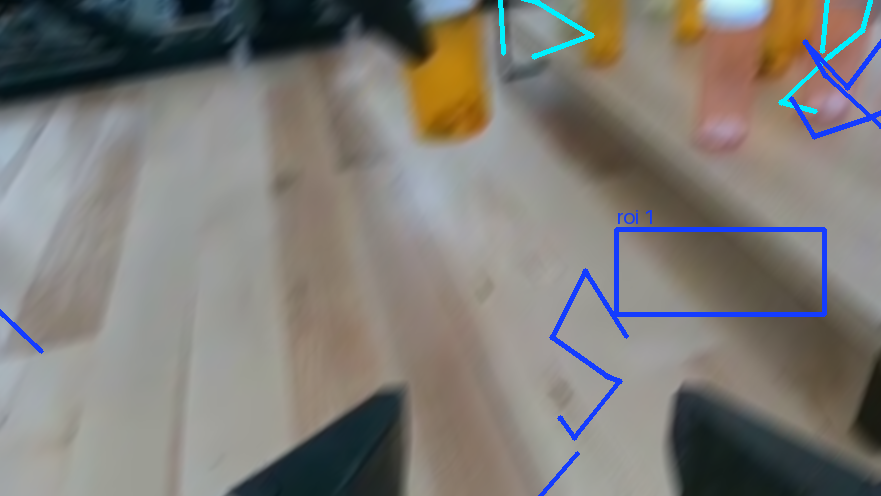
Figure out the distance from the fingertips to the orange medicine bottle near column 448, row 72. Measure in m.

0.266 m

